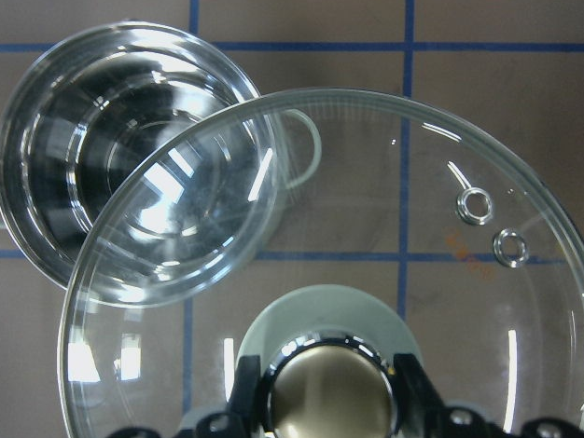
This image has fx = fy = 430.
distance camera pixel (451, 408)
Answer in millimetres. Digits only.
114

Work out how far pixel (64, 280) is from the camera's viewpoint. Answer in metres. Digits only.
0.362

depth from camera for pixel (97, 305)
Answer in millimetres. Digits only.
207

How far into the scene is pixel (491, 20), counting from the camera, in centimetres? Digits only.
46.6

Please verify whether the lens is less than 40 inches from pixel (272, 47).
yes

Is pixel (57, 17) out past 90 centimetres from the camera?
no

